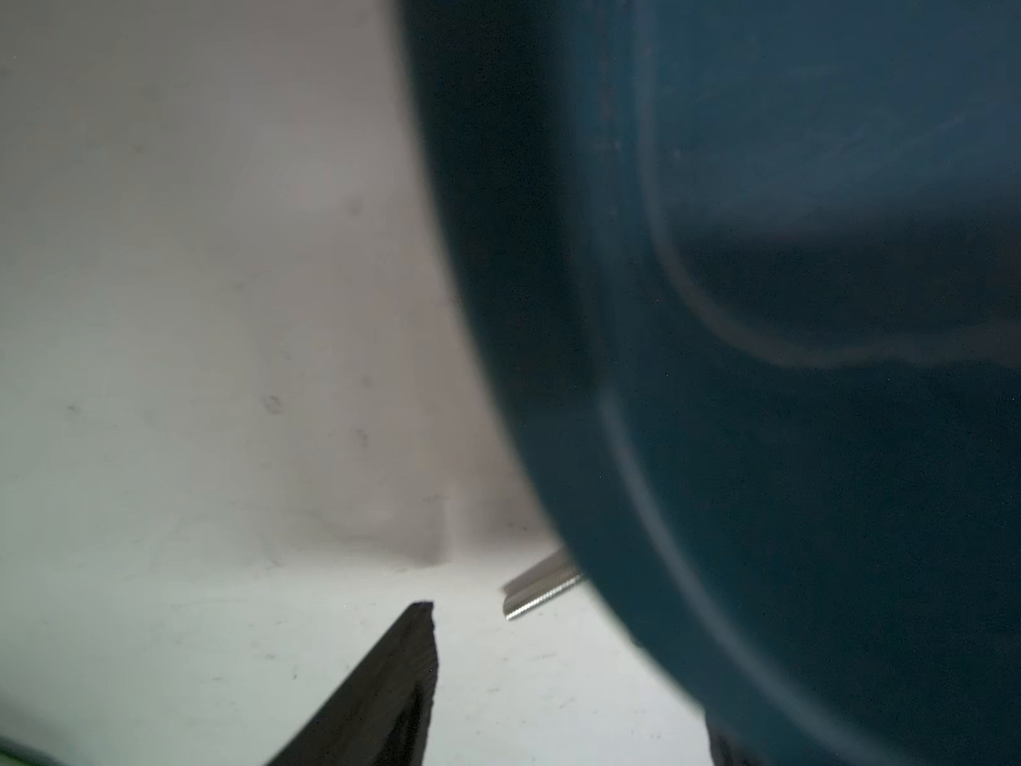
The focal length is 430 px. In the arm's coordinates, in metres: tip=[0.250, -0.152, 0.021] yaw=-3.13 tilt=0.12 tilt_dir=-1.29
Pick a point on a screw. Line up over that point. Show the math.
Screw: pixel (538, 594)
Spot straight below the gripper: (573, 573)
Error right in the image: about -0.009 m
Error up in the image: about -0.007 m
Image right, in the arm's axes = (cos(yaw), sin(yaw)) = (cos(-3.13), sin(-3.13)) = (-1.000, -0.012)
Image up, in the arm's axes = (-sin(yaw), cos(yaw)) = (0.012, -1.000)
Move = error right * image right + error up * image up = -0.009 * (-1.000, -0.012) + (-0.007) * (0.012, -1.000) = (0.009, 0.007) m
Goal = tip + move = (0.250, -0.152) + (0.009, 0.007) = (0.259, -0.145) m
Distance to move = sqrt(0.009^2 + 0.007^2) = 0.011 m
Already lined up (within 0.02 m)? 0.011 < 0.02, so yes
